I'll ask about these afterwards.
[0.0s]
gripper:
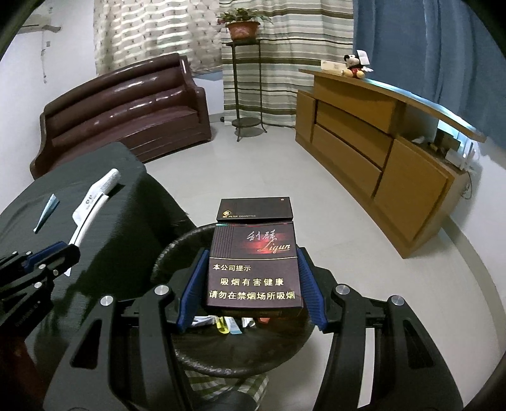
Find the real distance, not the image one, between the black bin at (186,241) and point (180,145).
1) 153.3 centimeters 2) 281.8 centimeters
1)
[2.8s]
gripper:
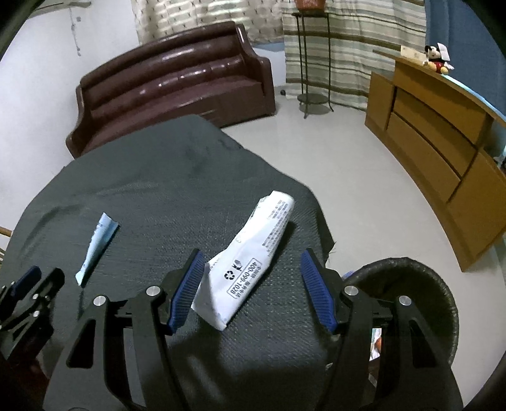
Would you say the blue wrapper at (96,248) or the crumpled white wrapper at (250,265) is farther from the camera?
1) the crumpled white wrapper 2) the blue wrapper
2)
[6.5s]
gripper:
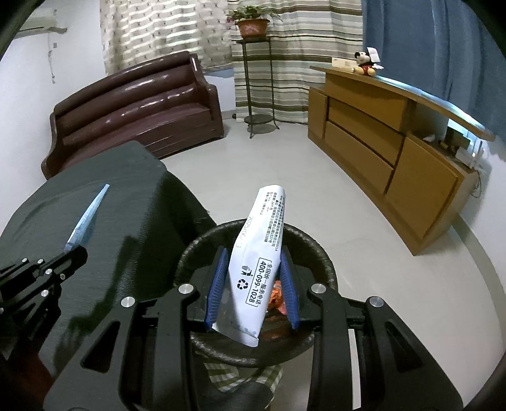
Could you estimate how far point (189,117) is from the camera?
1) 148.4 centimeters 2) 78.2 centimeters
1)
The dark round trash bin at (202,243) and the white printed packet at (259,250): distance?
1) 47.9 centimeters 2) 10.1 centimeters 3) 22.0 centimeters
3)
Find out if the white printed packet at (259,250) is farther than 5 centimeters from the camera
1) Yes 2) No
1)
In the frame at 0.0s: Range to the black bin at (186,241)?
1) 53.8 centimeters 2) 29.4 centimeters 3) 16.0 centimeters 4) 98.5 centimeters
2)
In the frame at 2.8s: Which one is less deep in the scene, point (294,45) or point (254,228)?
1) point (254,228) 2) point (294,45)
1)
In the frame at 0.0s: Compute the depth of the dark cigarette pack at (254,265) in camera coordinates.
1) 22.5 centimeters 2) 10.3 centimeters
2)
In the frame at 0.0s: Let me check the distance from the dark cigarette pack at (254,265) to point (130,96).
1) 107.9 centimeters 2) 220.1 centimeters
2)
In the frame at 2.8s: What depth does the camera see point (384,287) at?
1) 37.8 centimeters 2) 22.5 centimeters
2)
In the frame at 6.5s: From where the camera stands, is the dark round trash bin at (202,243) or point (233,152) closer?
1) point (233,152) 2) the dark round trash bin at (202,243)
2)
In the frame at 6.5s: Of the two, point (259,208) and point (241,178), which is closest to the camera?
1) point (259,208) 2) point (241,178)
1)
